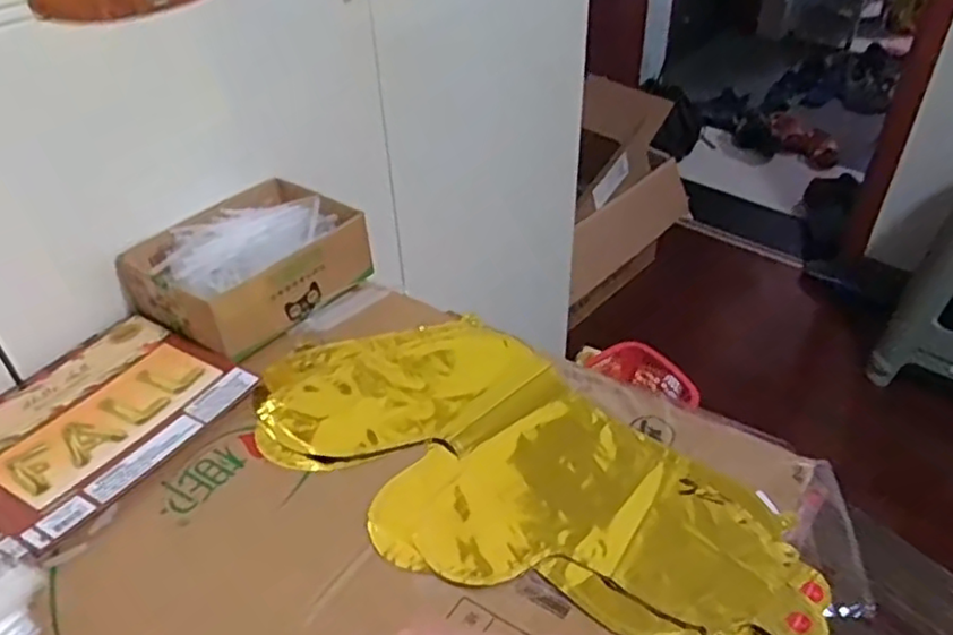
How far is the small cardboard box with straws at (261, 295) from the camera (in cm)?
70.2
